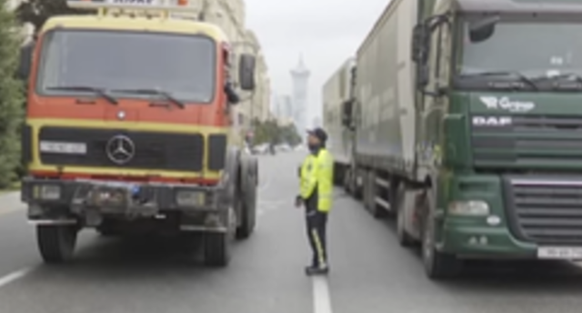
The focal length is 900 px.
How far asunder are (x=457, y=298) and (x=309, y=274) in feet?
6.78

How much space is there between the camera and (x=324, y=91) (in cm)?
3353

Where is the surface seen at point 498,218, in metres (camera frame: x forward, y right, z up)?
(8.91, 2.06, -0.62)

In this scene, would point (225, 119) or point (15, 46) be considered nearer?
point (225, 119)

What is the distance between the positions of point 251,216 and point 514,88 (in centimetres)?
657

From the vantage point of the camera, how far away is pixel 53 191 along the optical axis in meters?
9.54

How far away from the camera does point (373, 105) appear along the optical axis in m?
17.3

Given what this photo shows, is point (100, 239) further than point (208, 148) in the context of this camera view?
Yes

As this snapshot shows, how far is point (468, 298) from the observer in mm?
8905

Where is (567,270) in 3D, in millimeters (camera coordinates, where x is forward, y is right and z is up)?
(11026, 3400, -1402)

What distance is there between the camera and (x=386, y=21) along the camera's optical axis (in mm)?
15470

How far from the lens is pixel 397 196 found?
561 inches

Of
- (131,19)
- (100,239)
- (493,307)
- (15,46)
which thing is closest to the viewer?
(493,307)

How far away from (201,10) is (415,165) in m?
3.33

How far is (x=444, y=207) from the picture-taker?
30.0 feet

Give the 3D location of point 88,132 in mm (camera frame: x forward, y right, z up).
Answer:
(9574, -2152, 256)

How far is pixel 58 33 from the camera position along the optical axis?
32.8 ft

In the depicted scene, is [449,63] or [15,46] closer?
[449,63]

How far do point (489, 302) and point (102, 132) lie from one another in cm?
436

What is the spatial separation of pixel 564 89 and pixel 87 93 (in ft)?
16.2

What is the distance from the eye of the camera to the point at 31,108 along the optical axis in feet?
31.8

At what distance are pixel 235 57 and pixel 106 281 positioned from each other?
3.19 meters

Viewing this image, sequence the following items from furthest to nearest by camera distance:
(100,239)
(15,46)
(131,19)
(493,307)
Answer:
(15,46) > (100,239) > (131,19) > (493,307)
